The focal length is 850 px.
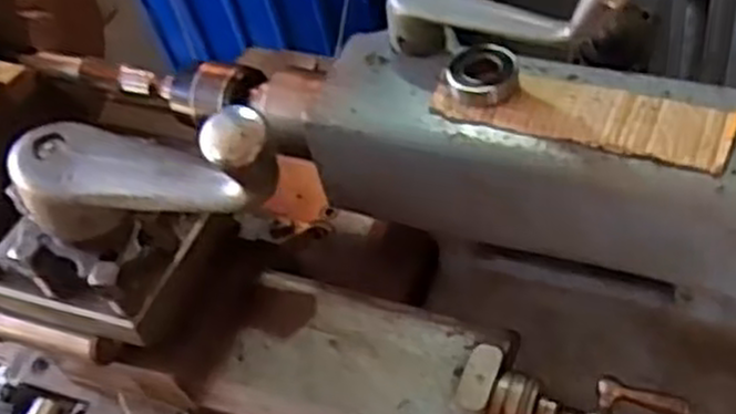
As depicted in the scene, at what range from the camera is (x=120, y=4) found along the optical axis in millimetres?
1195

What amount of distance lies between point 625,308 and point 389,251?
0.210 meters

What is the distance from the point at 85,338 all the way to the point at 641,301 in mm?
412

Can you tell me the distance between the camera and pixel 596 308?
0.669 m

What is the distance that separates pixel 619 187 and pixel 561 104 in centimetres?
7.5

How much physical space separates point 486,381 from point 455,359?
0.031 meters

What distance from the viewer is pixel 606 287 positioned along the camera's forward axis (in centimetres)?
67.0

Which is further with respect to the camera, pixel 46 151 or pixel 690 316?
pixel 690 316

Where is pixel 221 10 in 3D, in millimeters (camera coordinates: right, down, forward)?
(-295, -403, 1825)

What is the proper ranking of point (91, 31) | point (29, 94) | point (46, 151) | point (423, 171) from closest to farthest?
1. point (46, 151)
2. point (423, 171)
3. point (29, 94)
4. point (91, 31)

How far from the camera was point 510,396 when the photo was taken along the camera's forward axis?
57.3 centimetres

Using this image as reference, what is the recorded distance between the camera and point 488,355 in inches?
22.94

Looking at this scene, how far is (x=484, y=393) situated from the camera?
0.570 m

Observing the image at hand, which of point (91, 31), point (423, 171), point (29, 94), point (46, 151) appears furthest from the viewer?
point (91, 31)

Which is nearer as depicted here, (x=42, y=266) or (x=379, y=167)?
(x=42, y=266)

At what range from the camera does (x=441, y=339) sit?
2.002 feet

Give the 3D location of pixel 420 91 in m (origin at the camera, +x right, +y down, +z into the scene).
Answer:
(0.039, -0.084, 0.626)

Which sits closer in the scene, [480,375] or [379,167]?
[480,375]

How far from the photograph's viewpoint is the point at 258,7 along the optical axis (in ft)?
5.764

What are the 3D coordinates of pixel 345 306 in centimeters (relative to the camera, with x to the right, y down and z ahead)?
(-1.6, 7.5, 64.8)

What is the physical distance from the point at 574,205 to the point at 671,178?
7.1cm

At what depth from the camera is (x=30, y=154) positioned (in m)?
0.554

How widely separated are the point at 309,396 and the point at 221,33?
139.0 cm
